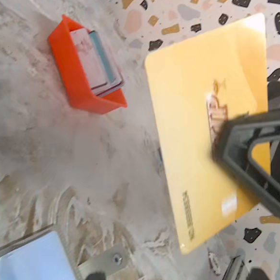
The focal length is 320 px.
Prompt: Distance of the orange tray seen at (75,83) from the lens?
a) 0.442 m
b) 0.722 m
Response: a)

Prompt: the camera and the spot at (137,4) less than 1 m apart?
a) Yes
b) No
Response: a)

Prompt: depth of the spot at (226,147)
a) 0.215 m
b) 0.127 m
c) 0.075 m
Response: b)

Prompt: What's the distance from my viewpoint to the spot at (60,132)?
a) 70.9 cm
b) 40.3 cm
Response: b)

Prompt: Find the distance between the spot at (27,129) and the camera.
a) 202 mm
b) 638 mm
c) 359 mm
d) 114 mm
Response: c)

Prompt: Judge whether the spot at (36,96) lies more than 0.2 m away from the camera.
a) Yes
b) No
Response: a)

